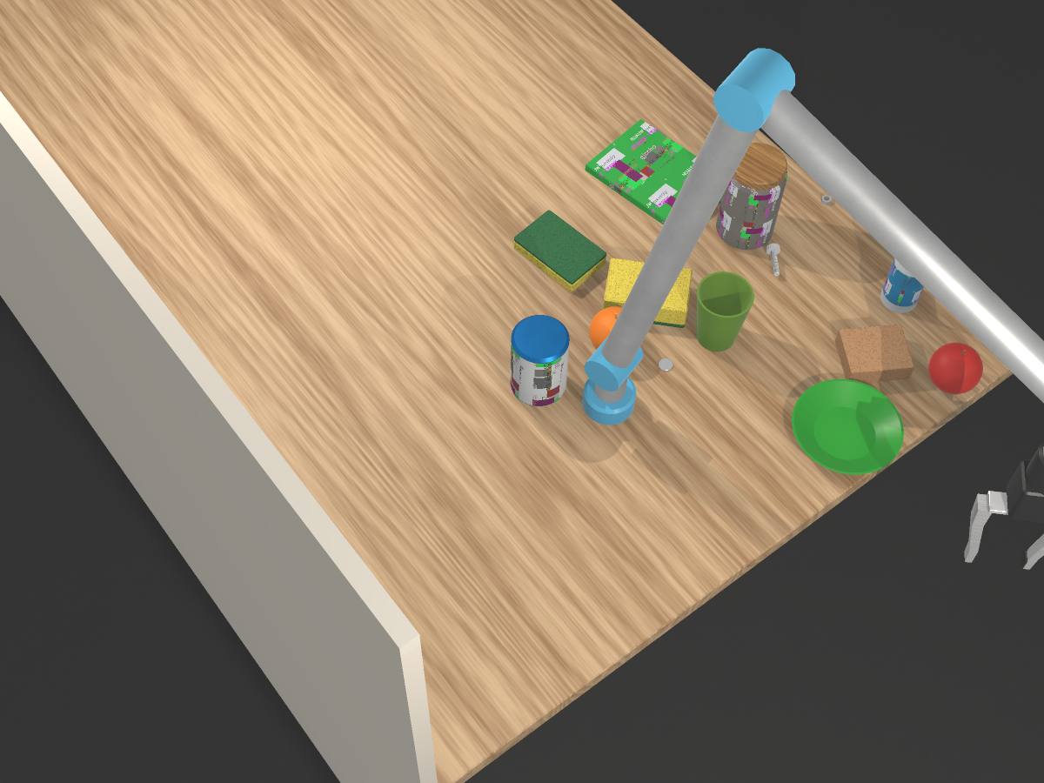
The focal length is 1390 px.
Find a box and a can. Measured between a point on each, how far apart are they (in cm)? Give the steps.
Box: pixel (874, 353), depth ≈ 183.7 cm
Can: pixel (539, 359), depth ≈ 172.7 cm
Difference across the image ≈ 44.5 cm
Depth difference = 183.7 − 172.7 = 11.0 cm
Total distance = √(difference across the image² + depth difference²) = √(44.5² + 11.0²) = 45.8 cm
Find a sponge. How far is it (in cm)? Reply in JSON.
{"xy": [559, 250], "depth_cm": 192.7}
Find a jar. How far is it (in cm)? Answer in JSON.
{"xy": [752, 198], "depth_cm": 186.4}
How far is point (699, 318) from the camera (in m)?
1.830
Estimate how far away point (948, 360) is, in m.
1.796
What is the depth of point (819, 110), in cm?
294.7
